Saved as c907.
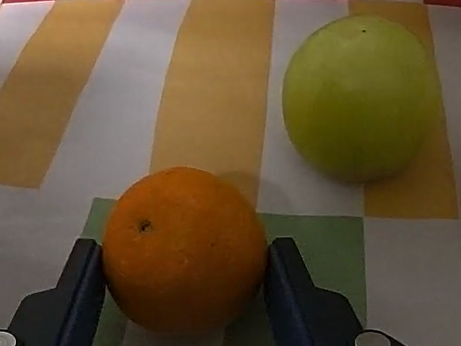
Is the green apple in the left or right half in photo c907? right
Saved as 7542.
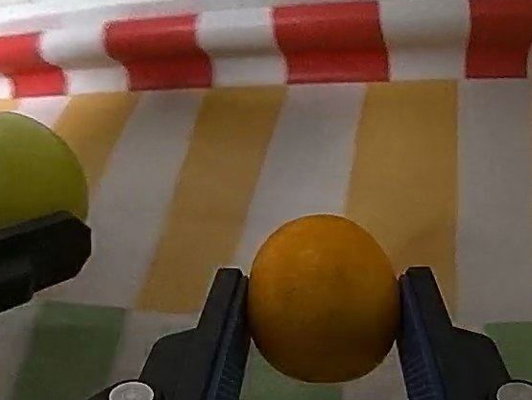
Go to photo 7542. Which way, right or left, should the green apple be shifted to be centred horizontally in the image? right
